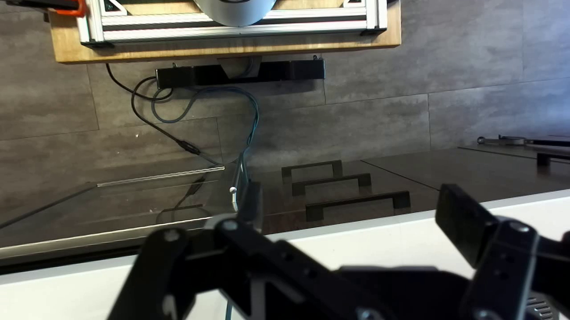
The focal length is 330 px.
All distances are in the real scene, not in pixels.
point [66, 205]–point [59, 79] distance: 0.61 m
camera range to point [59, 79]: 1.23 m
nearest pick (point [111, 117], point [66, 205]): Point [66, 205]
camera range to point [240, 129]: 1.33 m
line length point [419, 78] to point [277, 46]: 1.05 m
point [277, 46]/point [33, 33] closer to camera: Point [277, 46]
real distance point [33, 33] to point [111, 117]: 0.39 m
